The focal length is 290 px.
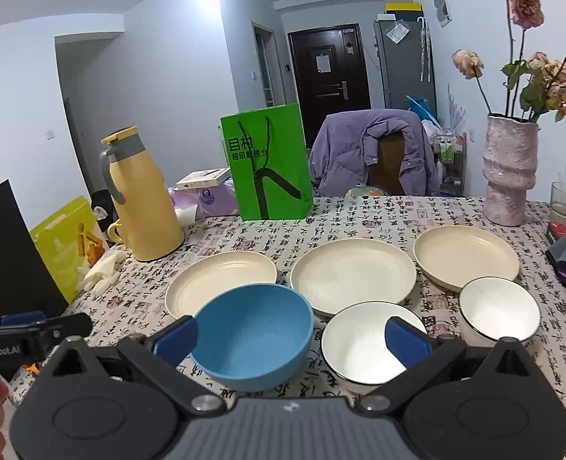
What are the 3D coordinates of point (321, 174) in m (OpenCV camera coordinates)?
(0.182, -0.264, 1.338)

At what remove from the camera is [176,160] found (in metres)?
3.257

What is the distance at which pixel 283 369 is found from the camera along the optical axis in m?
0.259

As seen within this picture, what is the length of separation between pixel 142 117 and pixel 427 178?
10.852 feet

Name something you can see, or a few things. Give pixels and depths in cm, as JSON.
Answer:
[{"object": "white bowl", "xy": [365, 349], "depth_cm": 31.5}, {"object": "tablecloth", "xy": [330, 219], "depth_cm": 68.6}]

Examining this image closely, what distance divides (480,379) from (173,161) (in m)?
3.621

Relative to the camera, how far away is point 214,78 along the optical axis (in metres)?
2.686

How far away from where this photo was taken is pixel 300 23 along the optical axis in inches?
158.61

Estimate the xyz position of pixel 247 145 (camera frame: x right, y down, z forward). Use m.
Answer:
(-0.086, -0.203, 0.670)

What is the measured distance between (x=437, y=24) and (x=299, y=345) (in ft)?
9.359

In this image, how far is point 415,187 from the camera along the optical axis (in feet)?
3.898

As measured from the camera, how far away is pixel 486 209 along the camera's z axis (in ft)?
1.843

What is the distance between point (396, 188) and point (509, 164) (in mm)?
782

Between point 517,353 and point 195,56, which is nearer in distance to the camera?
point 517,353

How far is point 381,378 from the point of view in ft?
0.911

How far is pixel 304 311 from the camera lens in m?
0.335

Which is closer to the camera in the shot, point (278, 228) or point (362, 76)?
point (278, 228)

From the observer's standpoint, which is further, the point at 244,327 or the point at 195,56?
the point at 195,56
